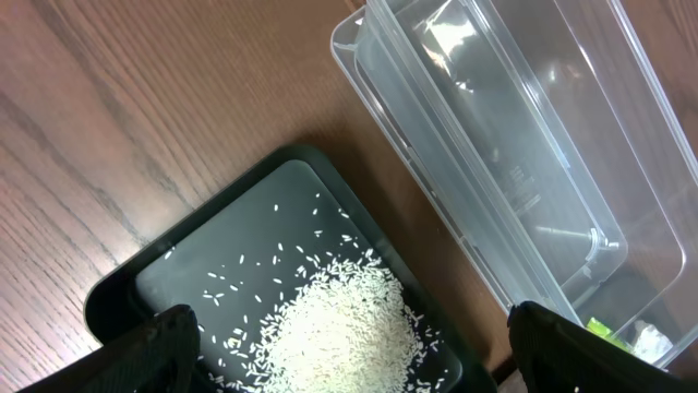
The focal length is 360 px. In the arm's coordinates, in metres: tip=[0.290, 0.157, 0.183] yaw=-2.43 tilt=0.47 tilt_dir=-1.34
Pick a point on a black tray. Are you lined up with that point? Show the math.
Black tray: pixel (295, 180)
Spot straight below the gripper: (294, 229)
Gap right in the picture ≈ 0.000 m
Gap up in the picture ≈ 0.040 m
Picture right, in the arm's axes = (cos(yaw), sin(yaw)) = (cos(-2.43), sin(-2.43)) = (-0.757, -0.653)
Picture up, in the arm's axes = (-sin(yaw), cos(yaw)) = (0.653, -0.757)
Move = gap right · picture right + gap up · picture up = 0.000 · (-0.757, -0.653) + 0.040 · (0.653, -0.757) = (0.026, -0.030) m
New position = tip + move = (0.290, 0.157) + (0.026, -0.030) = (0.316, 0.127) m
Distance to move = √(0.026² + (-0.030)²) = 0.040 m
Lined up (within 0.02 m)? 0.040 ≥ 0.02, so no
